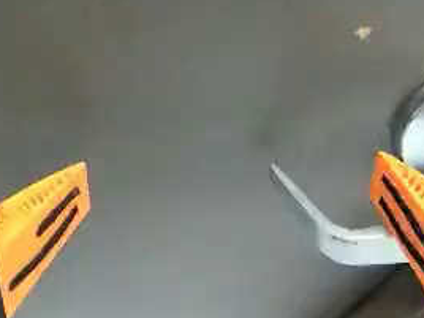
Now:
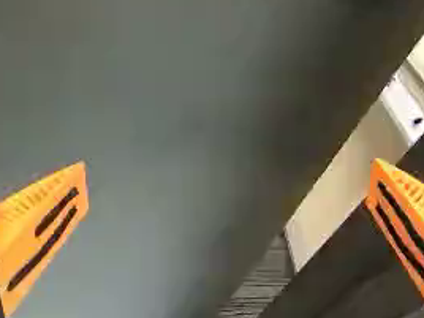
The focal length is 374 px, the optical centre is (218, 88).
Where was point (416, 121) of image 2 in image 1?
hidden
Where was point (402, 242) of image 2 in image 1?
on the gripper
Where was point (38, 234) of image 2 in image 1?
on the gripper
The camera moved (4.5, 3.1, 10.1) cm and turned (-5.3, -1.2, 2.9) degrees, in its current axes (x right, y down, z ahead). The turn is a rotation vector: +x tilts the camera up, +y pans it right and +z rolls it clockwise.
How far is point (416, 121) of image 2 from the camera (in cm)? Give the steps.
In image 1: hidden, so can't triangulate
Depth by eye ≈ 60.7 cm
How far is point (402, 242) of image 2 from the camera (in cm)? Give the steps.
In image 1: it moves with the camera, so can't triangulate
Depth by eye ≈ 15.0 cm
